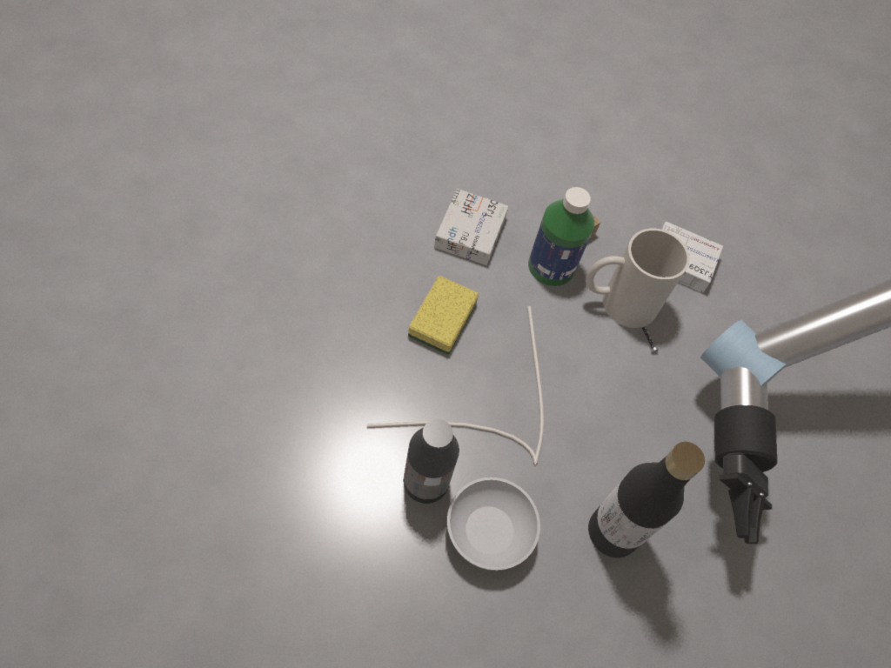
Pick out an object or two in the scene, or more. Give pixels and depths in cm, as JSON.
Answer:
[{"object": "bottle", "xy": [431, 462], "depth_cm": 81.2}, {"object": "box", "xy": [471, 226], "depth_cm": 107.1}]

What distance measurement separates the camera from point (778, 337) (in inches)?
35.66

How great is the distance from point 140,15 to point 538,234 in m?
0.721

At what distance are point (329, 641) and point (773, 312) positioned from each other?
0.706 metres

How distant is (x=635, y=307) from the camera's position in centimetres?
101.0

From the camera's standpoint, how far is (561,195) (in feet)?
3.768

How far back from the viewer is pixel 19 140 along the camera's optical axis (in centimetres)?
109.7

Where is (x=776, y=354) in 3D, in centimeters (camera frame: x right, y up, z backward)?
(37.0, -2.3, -90.4)

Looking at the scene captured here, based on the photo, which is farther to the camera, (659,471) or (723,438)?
(723,438)

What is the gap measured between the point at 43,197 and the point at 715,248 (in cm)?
89.3

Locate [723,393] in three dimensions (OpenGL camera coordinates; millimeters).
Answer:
(314, -67, -913)

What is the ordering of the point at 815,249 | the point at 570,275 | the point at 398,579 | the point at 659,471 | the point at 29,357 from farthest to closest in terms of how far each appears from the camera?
the point at 815,249, the point at 570,275, the point at 29,357, the point at 398,579, the point at 659,471

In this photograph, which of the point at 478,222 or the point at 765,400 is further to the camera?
the point at 478,222

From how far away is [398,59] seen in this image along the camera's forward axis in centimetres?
125.0

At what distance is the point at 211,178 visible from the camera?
109.9 cm

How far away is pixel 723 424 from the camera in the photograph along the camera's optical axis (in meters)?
0.883

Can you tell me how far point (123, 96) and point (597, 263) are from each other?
2.340 feet

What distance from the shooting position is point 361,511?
89.4 centimetres
